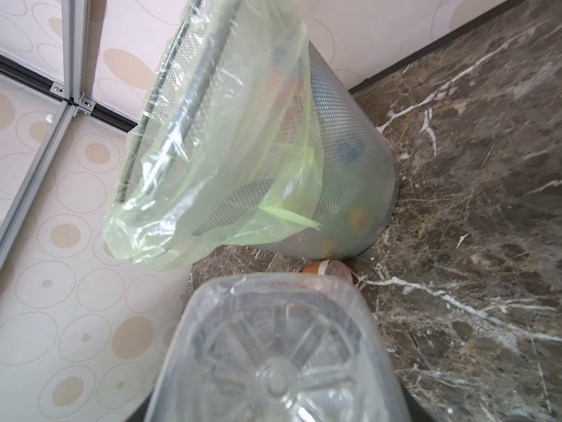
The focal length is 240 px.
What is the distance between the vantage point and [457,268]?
0.25m

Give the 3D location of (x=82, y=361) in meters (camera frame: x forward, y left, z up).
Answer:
(0.596, 0.504, -0.357)

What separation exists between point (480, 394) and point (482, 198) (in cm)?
17.4

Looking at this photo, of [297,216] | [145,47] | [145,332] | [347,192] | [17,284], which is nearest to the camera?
[297,216]

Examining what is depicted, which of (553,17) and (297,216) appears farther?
(553,17)

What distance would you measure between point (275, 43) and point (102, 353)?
809 millimetres

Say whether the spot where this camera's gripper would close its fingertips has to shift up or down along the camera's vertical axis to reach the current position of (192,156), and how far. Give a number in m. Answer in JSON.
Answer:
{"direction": "up", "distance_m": 0.079}

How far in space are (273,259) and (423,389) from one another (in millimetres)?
291

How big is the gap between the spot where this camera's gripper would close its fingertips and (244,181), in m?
0.09

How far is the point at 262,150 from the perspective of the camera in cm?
15.7

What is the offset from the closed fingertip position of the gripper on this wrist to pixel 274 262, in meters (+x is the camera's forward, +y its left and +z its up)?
(0.369, 0.011, -0.045)

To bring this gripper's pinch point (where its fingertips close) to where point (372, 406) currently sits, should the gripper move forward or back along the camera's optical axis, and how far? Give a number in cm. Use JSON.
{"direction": "back", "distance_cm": 3.3}

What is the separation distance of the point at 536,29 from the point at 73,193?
0.92m

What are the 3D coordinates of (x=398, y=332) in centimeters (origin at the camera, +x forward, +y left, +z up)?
(27.4, -13.5, -13.2)

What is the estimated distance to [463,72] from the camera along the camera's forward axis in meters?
0.30

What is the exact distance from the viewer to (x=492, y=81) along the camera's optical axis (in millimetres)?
278

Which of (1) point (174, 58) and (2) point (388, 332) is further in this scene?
(1) point (174, 58)

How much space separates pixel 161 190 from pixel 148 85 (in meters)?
0.58

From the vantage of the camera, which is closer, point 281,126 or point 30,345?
point 281,126

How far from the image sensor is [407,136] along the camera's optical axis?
33.6 centimetres

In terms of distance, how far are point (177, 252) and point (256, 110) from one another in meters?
0.11

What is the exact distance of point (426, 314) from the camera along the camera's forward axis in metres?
0.26

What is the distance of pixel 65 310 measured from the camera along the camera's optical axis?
58.6cm

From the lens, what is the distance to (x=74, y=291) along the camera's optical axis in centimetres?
60.2

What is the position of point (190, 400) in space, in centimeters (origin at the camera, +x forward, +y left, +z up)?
(6.4, 2.5, -4.8)

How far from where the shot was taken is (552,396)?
0.18 m

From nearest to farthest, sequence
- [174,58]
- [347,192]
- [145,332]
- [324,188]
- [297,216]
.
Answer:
1. [297,216]
2. [324,188]
3. [347,192]
4. [174,58]
5. [145,332]
